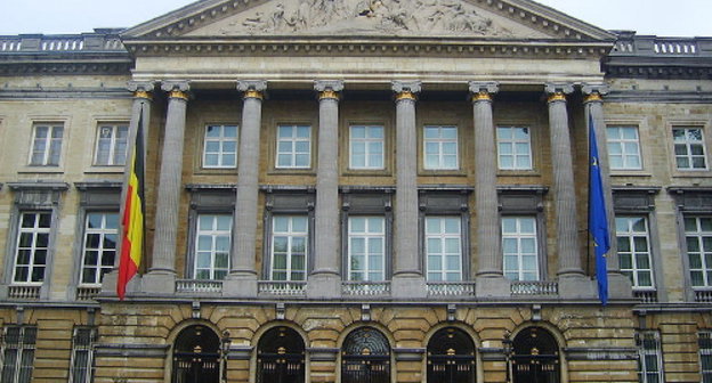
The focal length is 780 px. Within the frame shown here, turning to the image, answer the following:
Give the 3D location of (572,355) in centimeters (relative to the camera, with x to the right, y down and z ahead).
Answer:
(787, 596, 2836)

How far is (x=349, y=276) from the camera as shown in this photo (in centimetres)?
3148

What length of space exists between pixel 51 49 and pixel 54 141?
4191 millimetres

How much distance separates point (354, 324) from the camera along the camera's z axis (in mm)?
28938

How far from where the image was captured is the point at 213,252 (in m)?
32.0

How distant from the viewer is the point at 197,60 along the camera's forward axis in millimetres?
32156

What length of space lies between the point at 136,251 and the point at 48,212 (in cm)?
652

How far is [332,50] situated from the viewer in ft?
105

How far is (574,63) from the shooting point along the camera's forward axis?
32000 mm

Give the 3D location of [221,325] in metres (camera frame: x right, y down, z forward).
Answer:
(-4.97, 4.97, 28.88)

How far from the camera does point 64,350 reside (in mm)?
30594

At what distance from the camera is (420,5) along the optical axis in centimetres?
3244

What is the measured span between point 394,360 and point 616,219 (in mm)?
11315

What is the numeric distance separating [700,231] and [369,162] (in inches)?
553

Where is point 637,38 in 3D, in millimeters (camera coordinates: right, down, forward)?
(12300, -6711, 34094)

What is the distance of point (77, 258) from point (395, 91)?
14650 mm

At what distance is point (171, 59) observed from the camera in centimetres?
3216

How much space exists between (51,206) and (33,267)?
8.47ft
